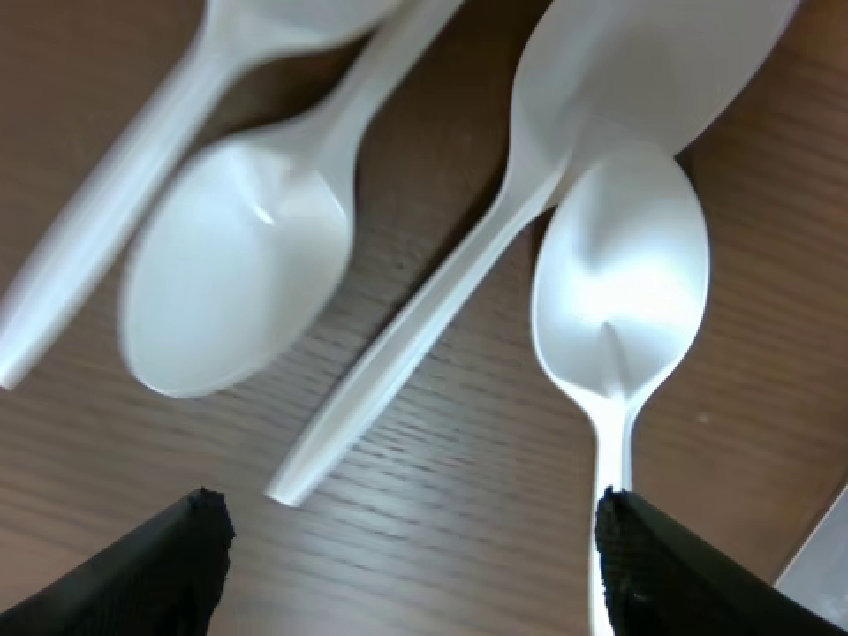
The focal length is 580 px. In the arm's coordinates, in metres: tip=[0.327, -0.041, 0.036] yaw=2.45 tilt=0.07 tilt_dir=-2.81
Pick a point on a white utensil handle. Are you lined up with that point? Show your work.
White utensil handle: at (373, 382)
Spot straight below the gripper: (396, 381)
Gap right in the picture ≈ -0.006 m
Gap up in the picture ≈ -0.001 m
Picture right, in the arm's axes = (cos(yaw), sin(yaw)) = (cos(2.45), sin(2.45)) = (-0.770, 0.638)
Picture up, in the arm's axes = (-sin(yaw), cos(yaw)) = (-0.638, -0.770)
Move = gap right × picture right + gap up × picture up = -0.006 × (-0.770, 0.638) + (-0.001) × (-0.638, -0.770) = (0.005, -0.003) m
Target = tip + move = (0.327, -0.041) + (0.005, -0.003) = (0.332, -0.044) m
Length of the move = √(0.005² + (-0.003)²) = 0.006 m
Lined up (within 0.02 m)? 0.006 < 0.02, so yes
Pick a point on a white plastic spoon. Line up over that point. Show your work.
White plastic spoon: at (244, 244)
Spot straight below the gripper: (396, 381)
Gap right in the picture ≈ -0.031 m
Gap up in the picture ≈ 0.036 m
Picture right, in the arm's axes = (cos(yaw), sin(yaw)) = (cos(2.45), sin(2.45)) = (-0.770, 0.638)
Picture up, in the arm's axes = (-sin(yaw), cos(yaw)) = (-0.638, -0.770)
Move = gap right × picture right + gap up × picture up = -0.031 × (-0.770, 0.638) + 0.036 × (-0.638, -0.770) = (0.001, -0.047) m
Target = tip + move = (0.327, -0.041) + (0.001, -0.047) = (0.328, -0.088) m
Length of the move = √(0.001² + (-0.047)²) = 0.047 m
Lined up already (within 0.02 m)? 0.047 ≥ 0.02, so no
